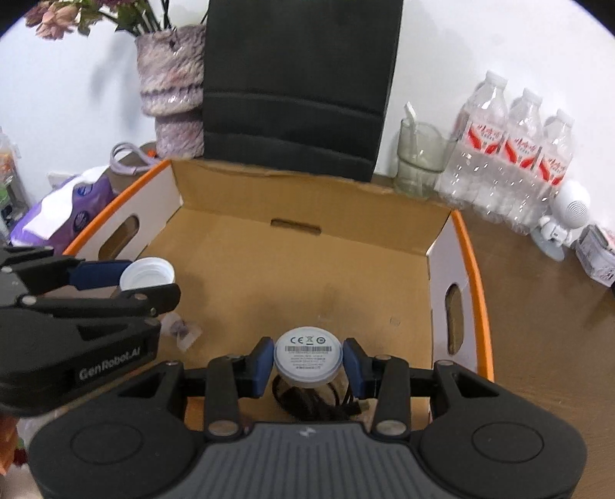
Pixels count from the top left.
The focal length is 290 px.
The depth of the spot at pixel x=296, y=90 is 0.296 meters.
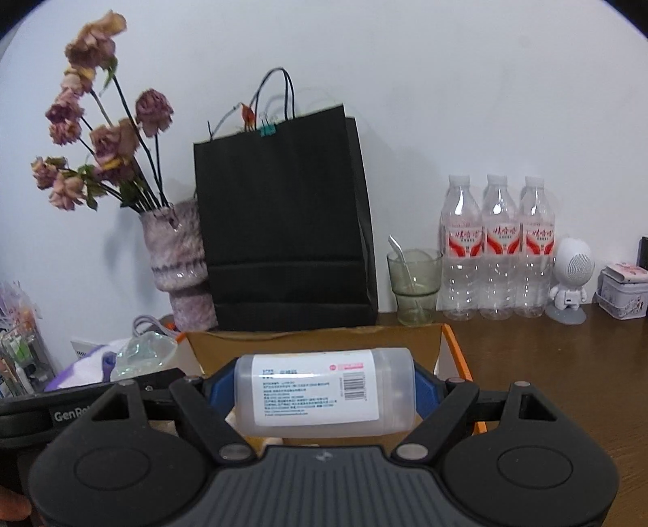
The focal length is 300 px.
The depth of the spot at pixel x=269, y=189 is 0.391 meters.
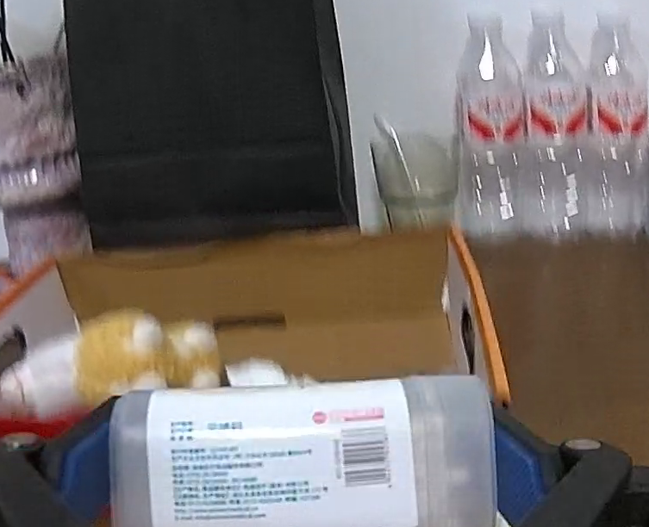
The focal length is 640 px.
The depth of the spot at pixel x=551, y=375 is 0.395 meters.
